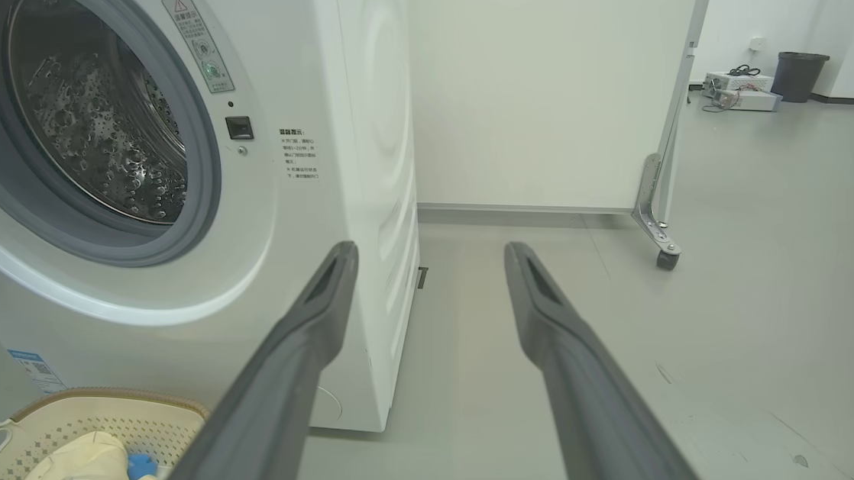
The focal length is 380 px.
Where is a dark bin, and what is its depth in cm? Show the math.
Location: (801, 65)
Edges: (794, 101), (804, 54)
Span in pixels = √((804 − 794)² + (101 − 54)²) = 48 px
Actual span ≈ 28.0 cm
Depth = focal length × actual span / span in pixels = 380 × 28.0 / 48 = 221.7 cm
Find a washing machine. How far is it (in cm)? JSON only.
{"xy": [163, 273], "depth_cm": 45.4}
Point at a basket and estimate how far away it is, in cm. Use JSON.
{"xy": [156, 422], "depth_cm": 50.0}
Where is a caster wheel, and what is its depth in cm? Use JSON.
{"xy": [665, 259], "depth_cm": 90.1}
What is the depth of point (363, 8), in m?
0.391
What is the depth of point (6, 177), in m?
0.429
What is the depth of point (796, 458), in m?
0.513
